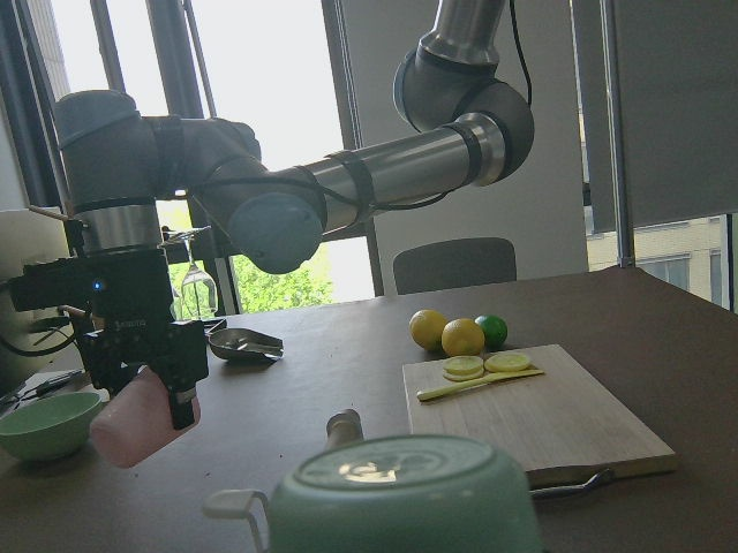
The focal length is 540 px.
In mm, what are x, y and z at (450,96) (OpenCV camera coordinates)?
(105, -238, 696)

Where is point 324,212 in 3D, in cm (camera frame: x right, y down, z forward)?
(-4.5, -6.7, 53.1)

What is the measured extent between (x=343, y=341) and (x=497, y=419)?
0.483 meters

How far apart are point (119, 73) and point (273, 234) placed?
1.105m

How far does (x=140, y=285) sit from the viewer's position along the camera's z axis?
485 millimetres

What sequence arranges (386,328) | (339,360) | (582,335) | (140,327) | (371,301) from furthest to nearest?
(371,301) → (386,328) → (339,360) → (582,335) → (140,327)

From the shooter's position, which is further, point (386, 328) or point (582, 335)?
point (386, 328)

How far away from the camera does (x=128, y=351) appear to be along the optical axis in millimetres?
487

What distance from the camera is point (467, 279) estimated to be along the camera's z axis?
1.928 metres

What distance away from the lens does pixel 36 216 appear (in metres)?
1.159

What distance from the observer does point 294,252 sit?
1.700 ft

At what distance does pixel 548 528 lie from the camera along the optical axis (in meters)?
0.445

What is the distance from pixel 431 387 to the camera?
0.721 metres

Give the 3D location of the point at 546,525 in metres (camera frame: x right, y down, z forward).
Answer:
(0.148, 0.207, 0.449)

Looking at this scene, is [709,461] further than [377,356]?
No

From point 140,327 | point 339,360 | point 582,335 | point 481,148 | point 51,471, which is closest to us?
point 140,327

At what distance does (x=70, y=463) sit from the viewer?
0.697m

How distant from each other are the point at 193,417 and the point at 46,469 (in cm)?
32.9

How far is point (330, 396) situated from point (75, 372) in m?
0.656

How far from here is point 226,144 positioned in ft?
1.739

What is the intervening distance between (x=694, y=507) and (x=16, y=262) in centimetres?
114.4

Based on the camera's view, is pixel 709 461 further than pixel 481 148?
No

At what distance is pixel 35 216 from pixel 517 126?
3.378 ft
